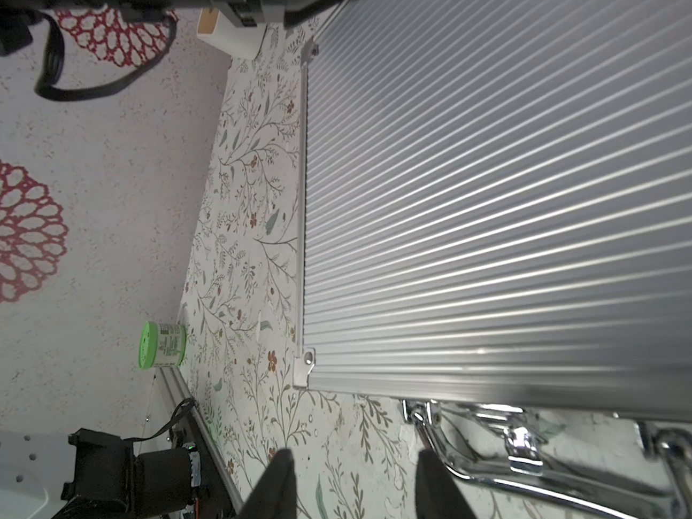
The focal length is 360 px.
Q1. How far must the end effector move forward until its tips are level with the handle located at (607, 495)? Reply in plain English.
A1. Projected onto the approach axis, the distance from the fingertips to the handle located at (607, 495) comes to 23 millimetres.

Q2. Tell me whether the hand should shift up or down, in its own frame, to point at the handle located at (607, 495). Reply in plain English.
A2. To aim directly at the handle located at (607, 495), the end effector must shift, in its own frame, down.

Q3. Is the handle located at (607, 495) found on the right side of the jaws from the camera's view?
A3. Yep.

